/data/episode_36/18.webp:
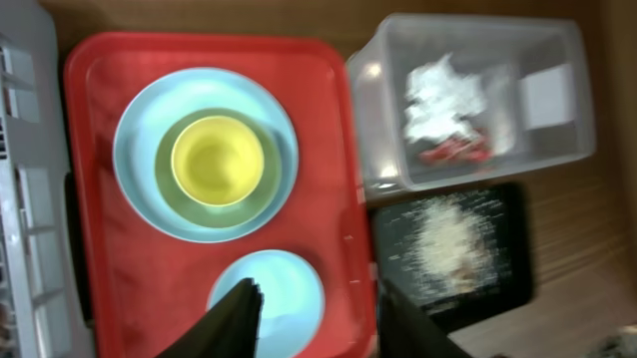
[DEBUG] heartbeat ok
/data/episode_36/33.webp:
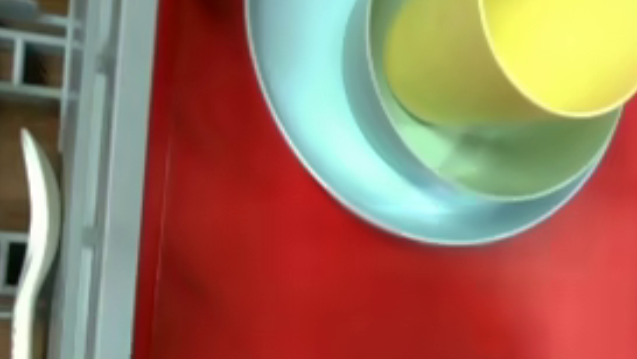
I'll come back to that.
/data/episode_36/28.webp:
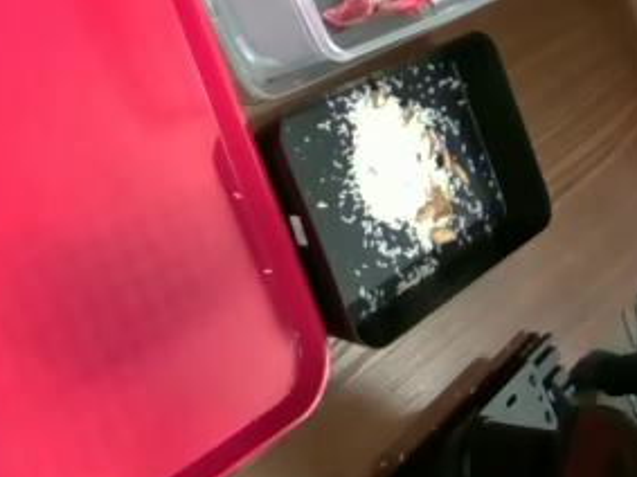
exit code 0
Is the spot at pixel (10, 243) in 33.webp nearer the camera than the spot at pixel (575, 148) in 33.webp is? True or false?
true
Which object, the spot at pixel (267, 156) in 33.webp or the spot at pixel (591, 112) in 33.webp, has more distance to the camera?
the spot at pixel (267, 156) in 33.webp
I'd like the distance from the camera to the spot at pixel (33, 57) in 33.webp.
27.2 centimeters
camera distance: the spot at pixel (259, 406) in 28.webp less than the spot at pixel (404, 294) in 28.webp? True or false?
true
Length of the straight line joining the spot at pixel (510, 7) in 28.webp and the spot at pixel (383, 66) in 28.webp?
19.9 centimeters
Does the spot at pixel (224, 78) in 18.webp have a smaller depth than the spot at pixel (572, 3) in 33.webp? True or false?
false
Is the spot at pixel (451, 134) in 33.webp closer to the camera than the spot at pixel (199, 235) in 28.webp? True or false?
true
